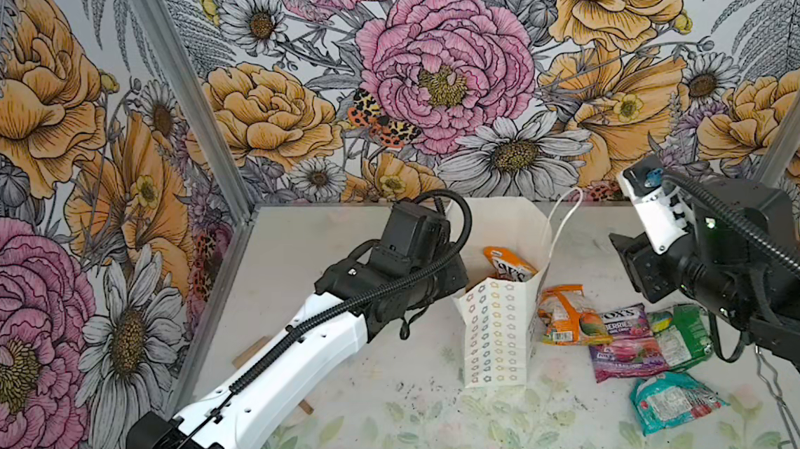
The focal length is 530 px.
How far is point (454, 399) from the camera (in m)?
0.937
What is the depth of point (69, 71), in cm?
73.9
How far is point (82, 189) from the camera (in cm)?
76.3
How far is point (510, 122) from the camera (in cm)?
110.7
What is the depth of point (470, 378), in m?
0.930
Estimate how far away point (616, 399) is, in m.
0.940
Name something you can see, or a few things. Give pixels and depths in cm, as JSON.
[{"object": "orange snack packet", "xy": [566, 316], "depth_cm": 97.8}]
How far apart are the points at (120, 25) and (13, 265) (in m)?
0.426
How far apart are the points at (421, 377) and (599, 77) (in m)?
0.660
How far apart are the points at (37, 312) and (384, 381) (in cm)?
50.5
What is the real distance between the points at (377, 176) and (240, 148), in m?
0.296
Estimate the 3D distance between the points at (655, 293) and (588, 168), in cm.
67.8
